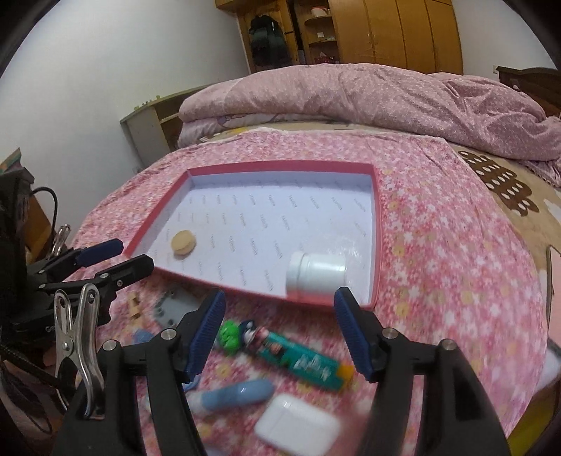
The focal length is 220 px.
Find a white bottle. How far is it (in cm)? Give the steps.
Location: (317, 272)
Endpoints: (285, 275), (345, 280)
Size in the image = sqrt((345 - 285)**2 + (280 - 275)**2) = 60 px
Real size ~ 4.3 cm
Depth = focal length * real size / size in the image = 220 * 4.3 / 60 = 15.8 cm
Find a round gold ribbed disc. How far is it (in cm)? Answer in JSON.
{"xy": [183, 240], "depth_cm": 23.8}
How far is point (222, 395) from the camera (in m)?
0.118
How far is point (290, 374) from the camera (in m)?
0.140
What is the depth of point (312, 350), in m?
0.139
